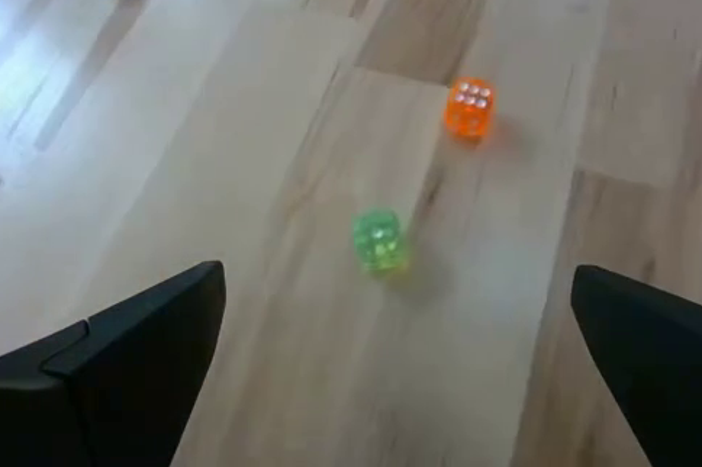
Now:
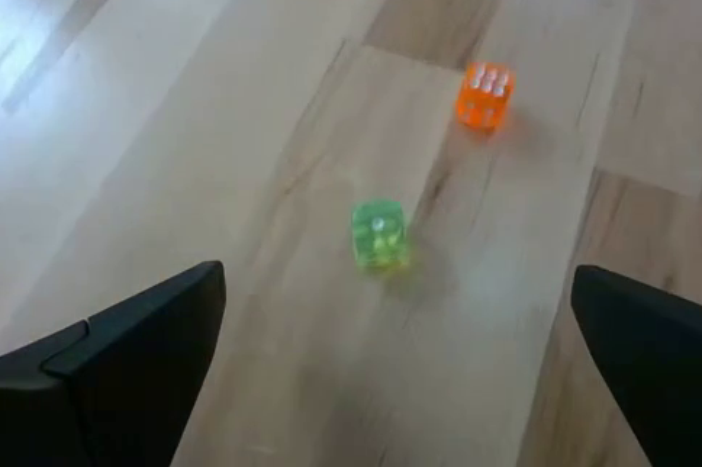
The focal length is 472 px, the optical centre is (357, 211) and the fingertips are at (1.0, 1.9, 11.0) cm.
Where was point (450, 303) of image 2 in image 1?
[447, 302]
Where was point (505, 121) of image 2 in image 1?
[490, 129]
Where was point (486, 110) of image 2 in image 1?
[471, 121]
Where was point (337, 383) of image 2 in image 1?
[346, 382]
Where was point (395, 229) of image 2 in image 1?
[392, 237]
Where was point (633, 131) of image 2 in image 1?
[610, 131]
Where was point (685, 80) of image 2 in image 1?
[657, 79]
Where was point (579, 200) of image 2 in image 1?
[562, 200]
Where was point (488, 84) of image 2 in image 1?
[471, 98]
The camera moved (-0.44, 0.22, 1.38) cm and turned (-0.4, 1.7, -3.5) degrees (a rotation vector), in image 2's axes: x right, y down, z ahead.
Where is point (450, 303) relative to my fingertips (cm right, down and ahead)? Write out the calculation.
Same point in image 1: (447, 302)
Lens distortion: small
Without the rotation = (447, 302) rotated by (0.4, -1.7, 3.5) degrees = (427, 303)
Parallax in x = 427 - 450 = -23 px
Pixels from centre = 427 - 357 = 70 px
Depth = (focal length · move right - pixels from centre · move ahead) / parallax = (472 · (-0.44) - 70 · 1.38) / (-23) = (-207.68 - 96.6) / (-23) = -304.28 / (-23) = 13.2 cm
Right of the camera = (x - centre x) · depth / focal length = (450 - 357) · 13.2 / 472 = 2.6 cm
Down from the camera = (y - centre y) · depth / focal length = (303 - 211) · 13.2 / 472 = 2.6 cm
Offset = (right, down, depth) - fingertips = (2.6, 2.6, 13.2) - (1.0, 1.9, 11.0) = (1.6, 0.7, 2.2) cm
Between the fingers? no
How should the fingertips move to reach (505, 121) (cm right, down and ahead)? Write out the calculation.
Same point in image 1: (490, 129)
Lens distortion: small
Without the rotation = (490, 129) rotated by (0.4, -1.7, 3.5) degrees = (480, 134)
Parallax in x = 480 - 505 = -25 px
Pixels from centre = 480 - 357 = 123 px
Depth = (focal length · move right - pixels from centre · move ahead) / parallax = (472 · (-0.44) - 123 · 1.38) / (-25) = (-207.68 - 169.74) / (-25) = -377.42 / (-25) = 15.1 cm
Right of the camera = (x - centre x) · depth / focal length = (505 - 357) · 15.1 / 472 = 4.7 cm
Down from the camera = (y - centre y) · depth / focal length = (121 - 211) · 15.1 / 472 = -2.9 cm
Offset = (right, down, depth) - fingertips = (4.7, -2.9, 15.1) - (1.0, 1.9, 11.0) = (3.7, -4.8, 4.1) cm
Between the fingers? no
